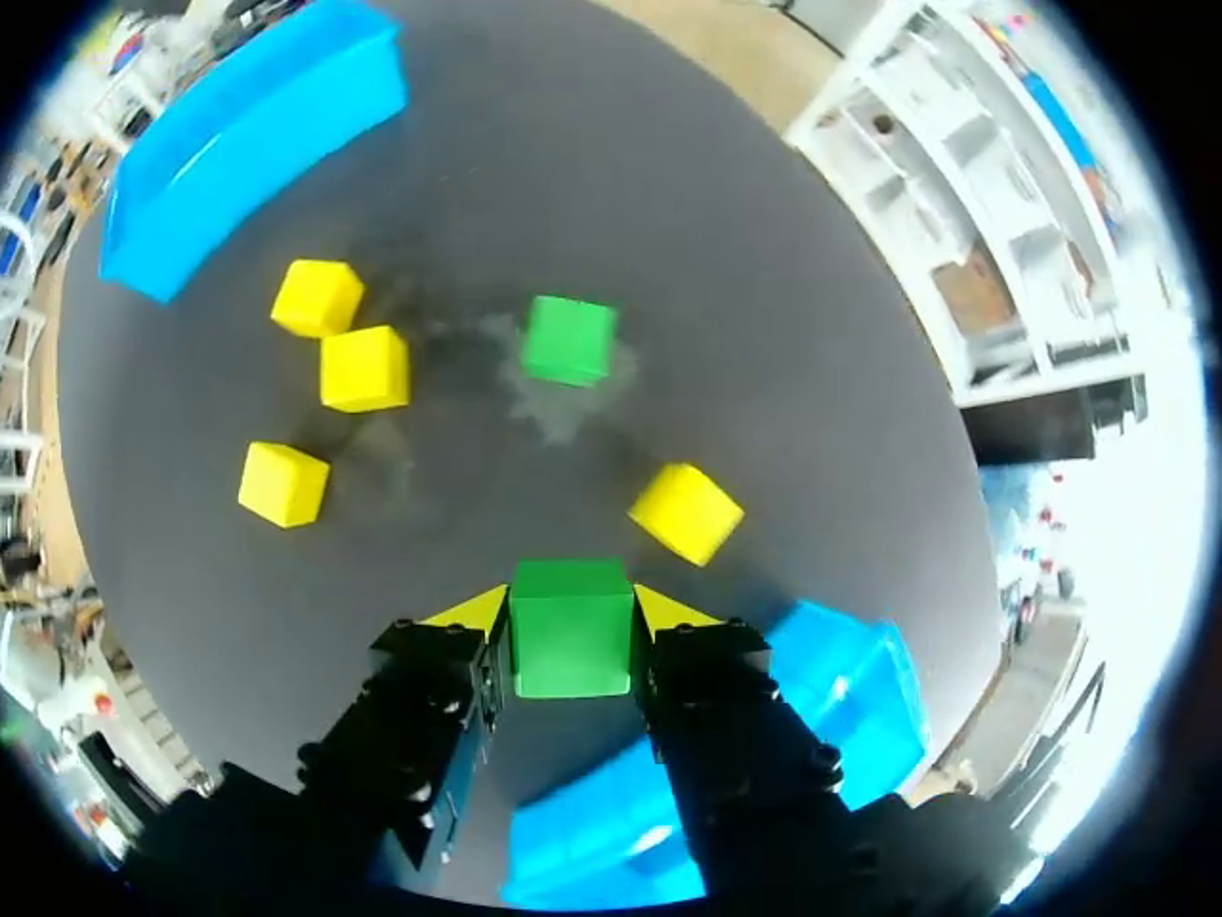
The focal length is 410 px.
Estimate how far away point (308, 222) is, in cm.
16.8
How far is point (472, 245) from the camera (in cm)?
17.5
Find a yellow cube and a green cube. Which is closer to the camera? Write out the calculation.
Yellow cube: at (684, 511), depth ≈ 15.1 cm
Green cube: at (569, 606), depth ≈ 8.8 cm
Comparison: 8.8 < 15.1
Closer to the camera: green cube
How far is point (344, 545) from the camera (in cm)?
16.3
